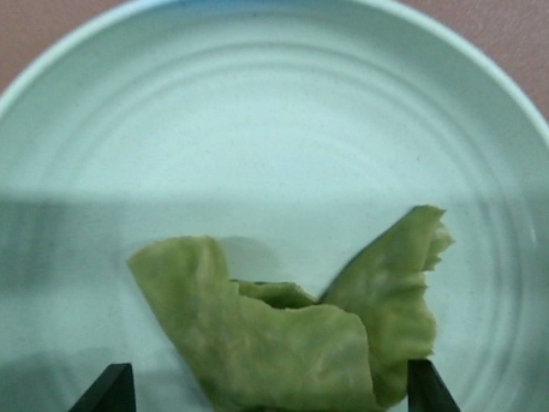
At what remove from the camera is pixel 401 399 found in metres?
0.14

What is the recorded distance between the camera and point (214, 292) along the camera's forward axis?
13.7 cm

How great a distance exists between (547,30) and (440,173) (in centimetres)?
5.9

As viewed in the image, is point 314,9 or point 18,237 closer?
point 314,9

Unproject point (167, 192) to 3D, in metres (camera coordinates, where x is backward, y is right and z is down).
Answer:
(-0.152, -0.034, -0.004)

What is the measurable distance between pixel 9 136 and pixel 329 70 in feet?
0.31

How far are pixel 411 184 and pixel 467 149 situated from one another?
0.02m

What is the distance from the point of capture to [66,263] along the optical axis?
155mm

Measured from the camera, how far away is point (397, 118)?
0.14 m

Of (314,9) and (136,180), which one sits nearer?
(314,9)

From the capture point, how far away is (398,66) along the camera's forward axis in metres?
0.13

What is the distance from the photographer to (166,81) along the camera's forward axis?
0.468ft

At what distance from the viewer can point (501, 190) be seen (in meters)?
0.14

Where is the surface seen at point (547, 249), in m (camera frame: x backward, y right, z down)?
(-0.138, 0.084, 0.013)

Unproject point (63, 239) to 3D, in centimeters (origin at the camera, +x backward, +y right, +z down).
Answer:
(-15.3, -6.8, 1.1)

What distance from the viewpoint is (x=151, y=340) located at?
161 millimetres

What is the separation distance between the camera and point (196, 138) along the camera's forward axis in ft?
0.49

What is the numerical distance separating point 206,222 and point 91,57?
59mm

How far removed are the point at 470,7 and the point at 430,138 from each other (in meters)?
0.04

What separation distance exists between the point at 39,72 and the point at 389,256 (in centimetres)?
11.4
